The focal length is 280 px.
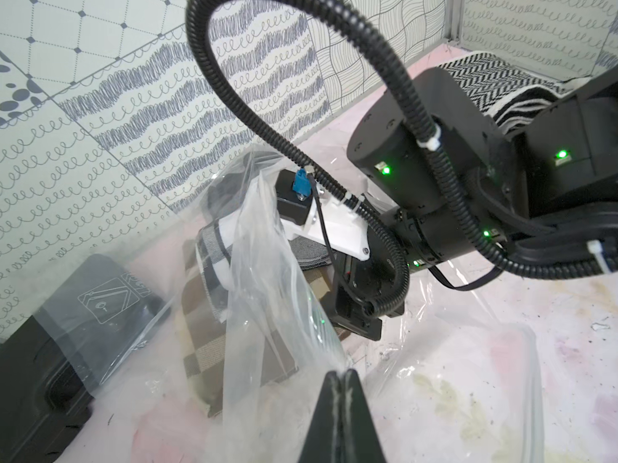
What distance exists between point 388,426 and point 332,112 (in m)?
0.595

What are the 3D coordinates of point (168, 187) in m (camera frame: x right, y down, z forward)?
(-0.274, -0.082, 0.599)

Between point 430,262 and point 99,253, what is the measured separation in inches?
25.27

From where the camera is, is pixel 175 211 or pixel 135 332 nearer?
pixel 135 332

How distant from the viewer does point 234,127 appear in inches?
23.13

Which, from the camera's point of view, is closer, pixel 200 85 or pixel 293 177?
pixel 293 177

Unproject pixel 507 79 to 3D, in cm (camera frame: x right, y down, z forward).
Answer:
(31.5, -22.7, 41.3)

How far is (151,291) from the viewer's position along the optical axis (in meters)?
0.545

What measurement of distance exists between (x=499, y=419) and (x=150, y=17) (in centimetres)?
66.5

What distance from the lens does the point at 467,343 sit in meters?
0.330

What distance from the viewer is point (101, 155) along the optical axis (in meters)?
0.514

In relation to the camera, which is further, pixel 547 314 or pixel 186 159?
pixel 186 159

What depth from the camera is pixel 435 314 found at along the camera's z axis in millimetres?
360

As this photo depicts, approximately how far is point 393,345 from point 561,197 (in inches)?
10.93

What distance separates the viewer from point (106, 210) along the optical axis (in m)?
0.570

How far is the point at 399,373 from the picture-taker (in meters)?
0.340

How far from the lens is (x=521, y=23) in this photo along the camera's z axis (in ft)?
1.841

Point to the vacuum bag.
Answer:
[266,289]
